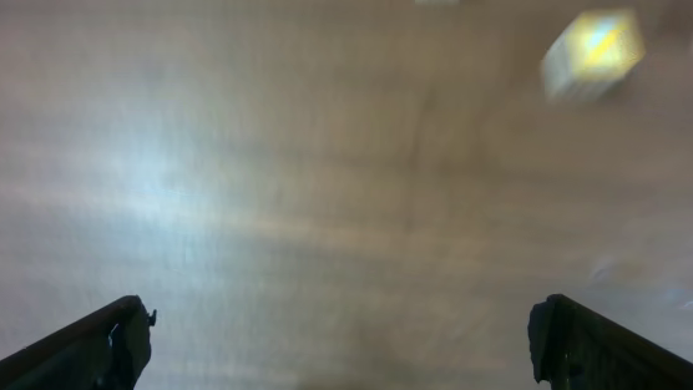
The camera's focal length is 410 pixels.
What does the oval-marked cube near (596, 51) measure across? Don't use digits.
four centimetres
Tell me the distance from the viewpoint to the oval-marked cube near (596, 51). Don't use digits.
twenty-one centimetres
